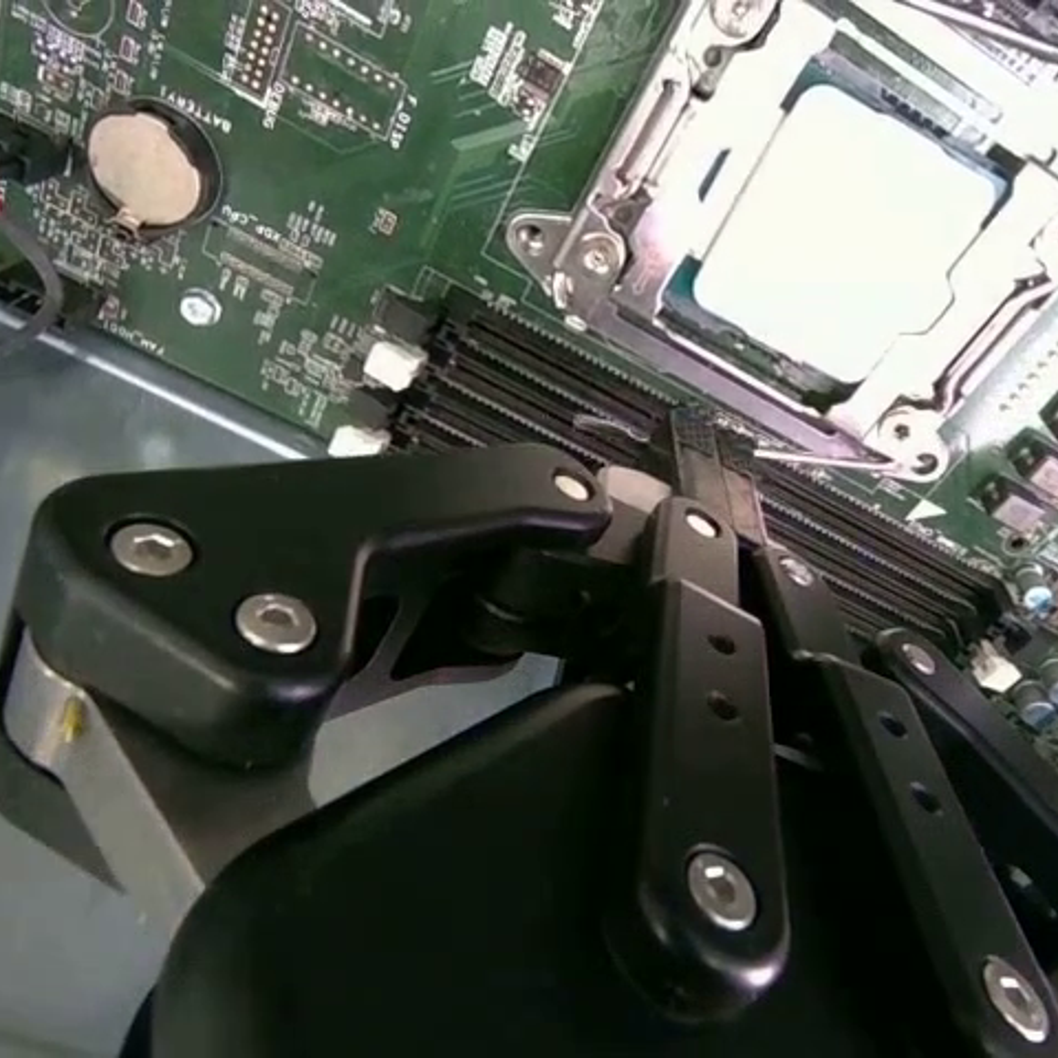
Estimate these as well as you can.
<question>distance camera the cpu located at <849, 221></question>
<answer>Roughly 152mm.</answer>
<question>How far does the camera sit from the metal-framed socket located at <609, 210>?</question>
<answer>It's about 156mm away.</answer>
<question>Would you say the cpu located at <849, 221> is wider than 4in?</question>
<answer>No.</answer>
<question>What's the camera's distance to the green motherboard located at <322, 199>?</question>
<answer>About 163mm.</answer>
